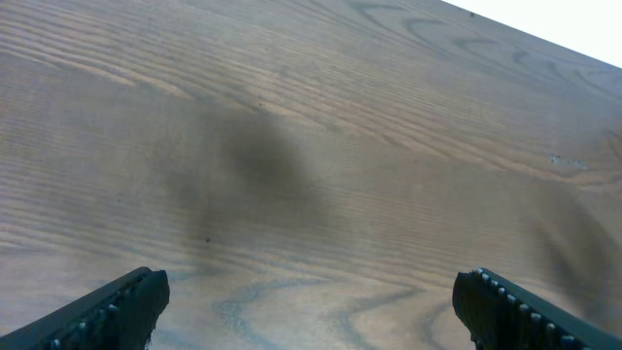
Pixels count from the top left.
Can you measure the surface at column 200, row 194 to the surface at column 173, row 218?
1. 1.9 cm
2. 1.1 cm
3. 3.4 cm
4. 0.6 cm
3
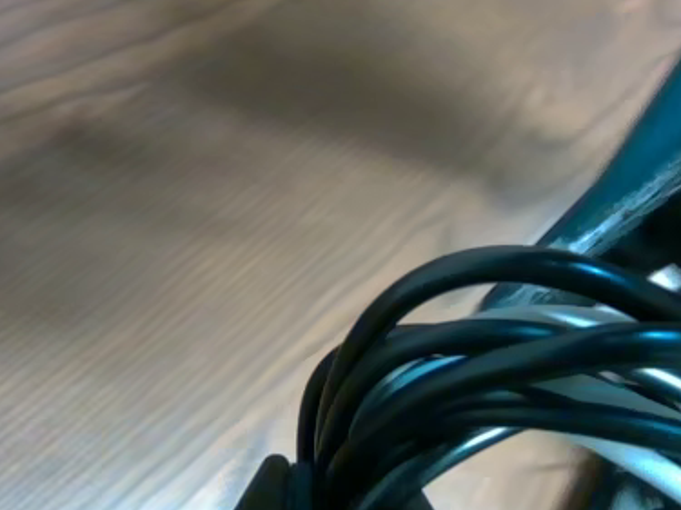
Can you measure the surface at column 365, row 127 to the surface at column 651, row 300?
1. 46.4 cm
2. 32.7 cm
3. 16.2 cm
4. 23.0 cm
2
